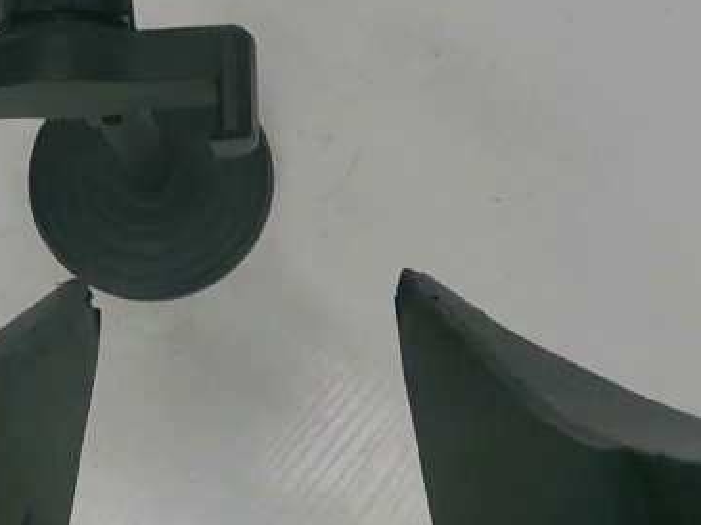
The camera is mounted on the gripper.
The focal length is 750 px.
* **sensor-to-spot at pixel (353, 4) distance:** 363 mm.
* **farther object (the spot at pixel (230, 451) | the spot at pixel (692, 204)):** The spot at pixel (692, 204).
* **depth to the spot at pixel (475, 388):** 103 mm.
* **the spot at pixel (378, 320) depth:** 349 mm.
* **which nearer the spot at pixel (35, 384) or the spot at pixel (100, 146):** The spot at pixel (35, 384).
